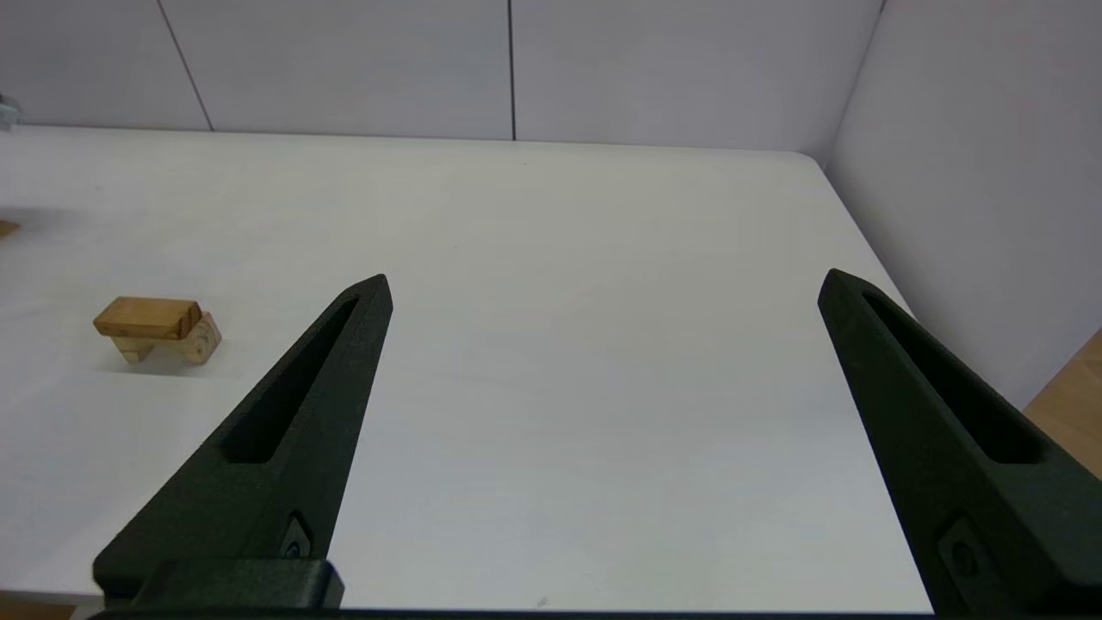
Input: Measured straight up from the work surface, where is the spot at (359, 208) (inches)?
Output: approx. 0.0 inches
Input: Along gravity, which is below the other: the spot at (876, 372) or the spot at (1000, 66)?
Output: the spot at (1000, 66)
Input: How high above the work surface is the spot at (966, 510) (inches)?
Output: approx. 8.9 inches
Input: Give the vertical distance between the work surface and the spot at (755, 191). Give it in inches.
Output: approx. 0.0 inches
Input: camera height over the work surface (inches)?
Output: approx. 11.6 inches
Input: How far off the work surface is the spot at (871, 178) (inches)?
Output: approx. 0.8 inches
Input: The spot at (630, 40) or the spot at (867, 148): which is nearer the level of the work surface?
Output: the spot at (867, 148)
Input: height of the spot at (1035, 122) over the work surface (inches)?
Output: approx. 5.7 inches
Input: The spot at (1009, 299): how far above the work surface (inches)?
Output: approx. 1.5 inches
